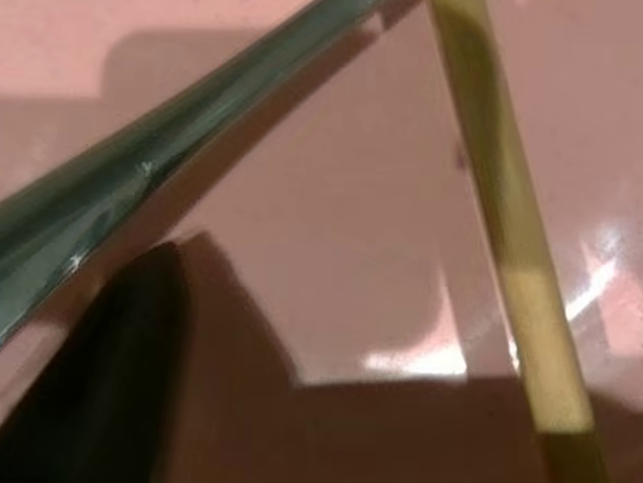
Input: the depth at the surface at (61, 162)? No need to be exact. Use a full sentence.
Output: The photo places the surface at (61, 162) at a depth of 0.14 m.
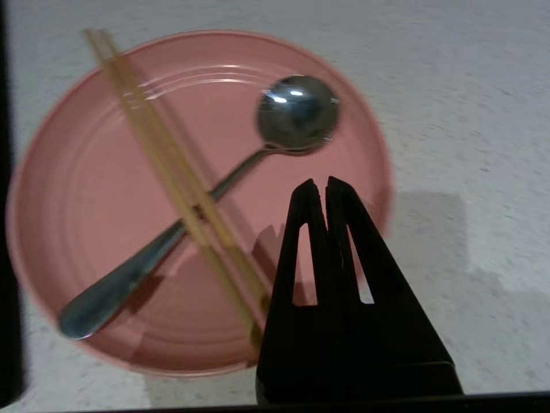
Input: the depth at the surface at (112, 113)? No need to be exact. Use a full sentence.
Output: The photo places the surface at (112, 113) at a depth of 0.23 m.
